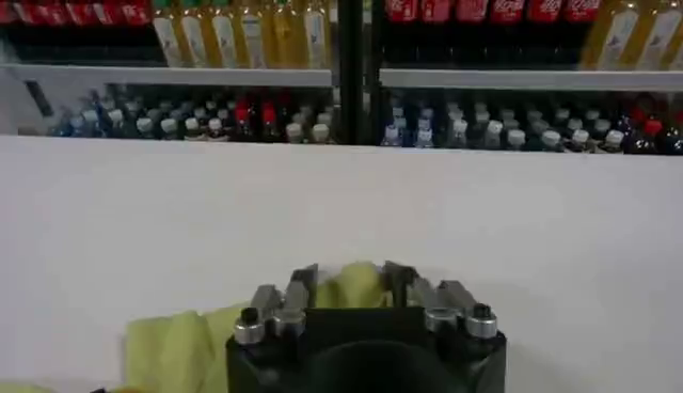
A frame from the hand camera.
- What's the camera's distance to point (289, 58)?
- Point (289, 58) sits about 30.6 inches away.
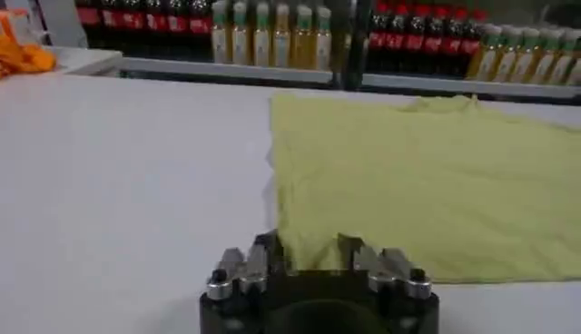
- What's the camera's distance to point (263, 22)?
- Point (263, 22) sits about 35.0 inches away.
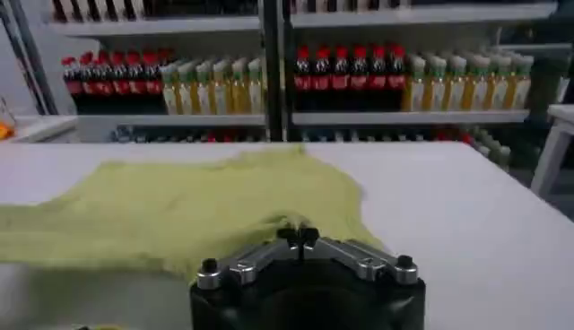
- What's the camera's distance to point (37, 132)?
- Point (37, 132) sits about 34.9 inches away.
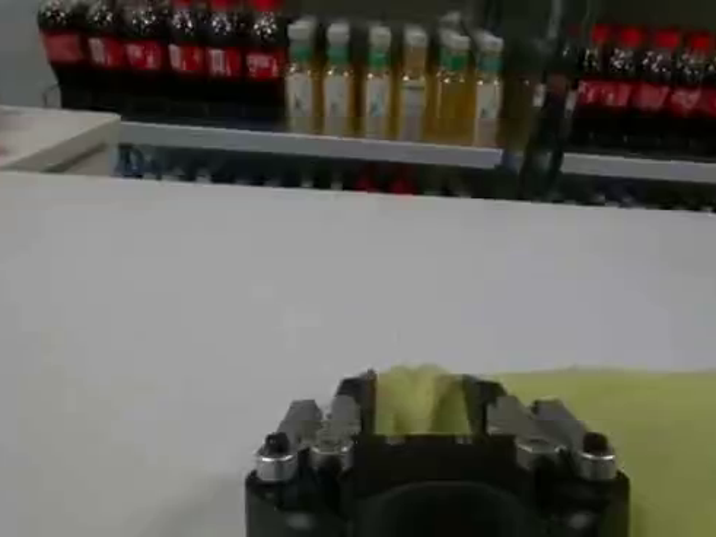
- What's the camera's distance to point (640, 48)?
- Point (640, 48) sits about 35.3 inches away.
